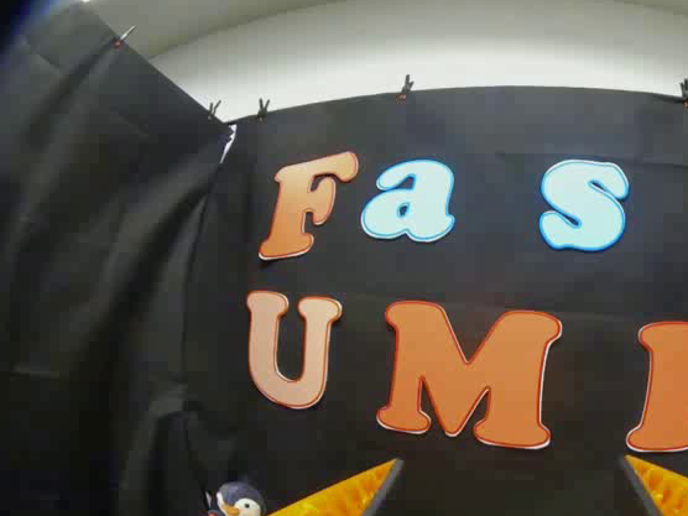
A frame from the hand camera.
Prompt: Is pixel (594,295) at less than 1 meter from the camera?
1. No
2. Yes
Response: 2.

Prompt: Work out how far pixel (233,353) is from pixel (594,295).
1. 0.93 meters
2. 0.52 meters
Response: 1.

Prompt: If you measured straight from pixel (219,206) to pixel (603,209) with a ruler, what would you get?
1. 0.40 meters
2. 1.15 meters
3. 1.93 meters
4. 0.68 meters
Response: 2.

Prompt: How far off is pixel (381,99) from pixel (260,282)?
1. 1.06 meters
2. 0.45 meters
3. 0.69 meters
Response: 3.

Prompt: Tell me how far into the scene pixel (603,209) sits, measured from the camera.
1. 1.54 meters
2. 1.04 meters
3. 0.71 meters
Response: 3.

